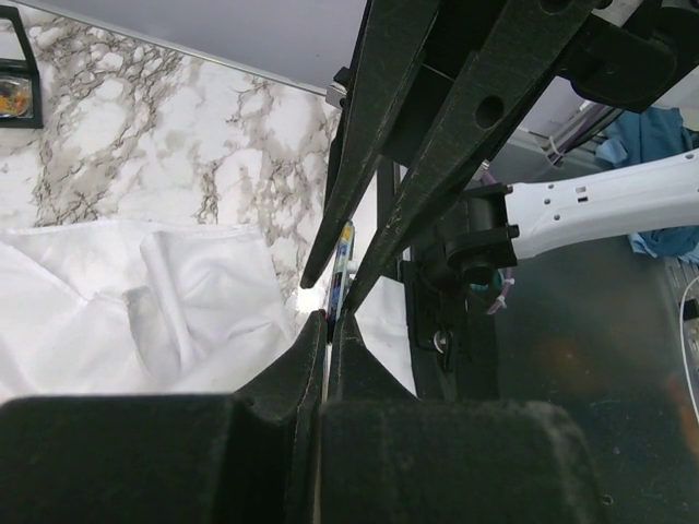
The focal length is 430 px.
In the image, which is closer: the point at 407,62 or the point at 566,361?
the point at 407,62

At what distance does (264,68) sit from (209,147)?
0.18 metres

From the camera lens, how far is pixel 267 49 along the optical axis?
581 millimetres

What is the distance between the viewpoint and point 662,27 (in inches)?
5.11

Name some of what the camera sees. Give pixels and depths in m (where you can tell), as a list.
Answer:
- shirt (164, 295): 0.369 m
- brooch (346, 253)

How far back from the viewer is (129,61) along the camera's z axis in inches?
19.84

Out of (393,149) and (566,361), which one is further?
(566,361)

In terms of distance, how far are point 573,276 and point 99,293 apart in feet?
2.01

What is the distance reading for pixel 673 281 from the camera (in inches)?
28.02

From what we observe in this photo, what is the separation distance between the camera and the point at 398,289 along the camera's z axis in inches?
20.27

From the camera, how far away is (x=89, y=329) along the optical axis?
36.8 centimetres

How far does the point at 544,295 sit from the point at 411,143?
503 mm

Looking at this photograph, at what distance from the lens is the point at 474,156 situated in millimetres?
140

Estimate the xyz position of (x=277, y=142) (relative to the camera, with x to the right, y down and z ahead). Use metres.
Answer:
(-0.094, -0.157, 0.538)

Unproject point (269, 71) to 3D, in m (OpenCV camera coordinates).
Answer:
(-0.119, -0.281, 0.611)

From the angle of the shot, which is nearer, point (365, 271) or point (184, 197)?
point (365, 271)

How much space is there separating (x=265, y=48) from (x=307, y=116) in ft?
0.37

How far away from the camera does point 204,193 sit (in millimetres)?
473
